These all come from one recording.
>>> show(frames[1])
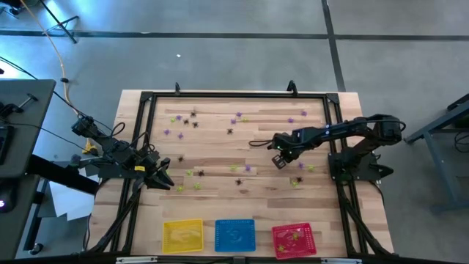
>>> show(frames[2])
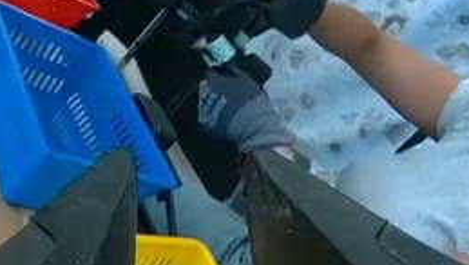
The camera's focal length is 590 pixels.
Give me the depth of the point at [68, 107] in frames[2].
0.47 m
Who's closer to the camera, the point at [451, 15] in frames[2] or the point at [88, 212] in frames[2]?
the point at [88, 212] in frames[2]
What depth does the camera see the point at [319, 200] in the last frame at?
0.08 m
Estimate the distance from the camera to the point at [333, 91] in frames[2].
2.16 m
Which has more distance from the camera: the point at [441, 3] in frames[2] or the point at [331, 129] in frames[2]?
the point at [331, 129] in frames[2]
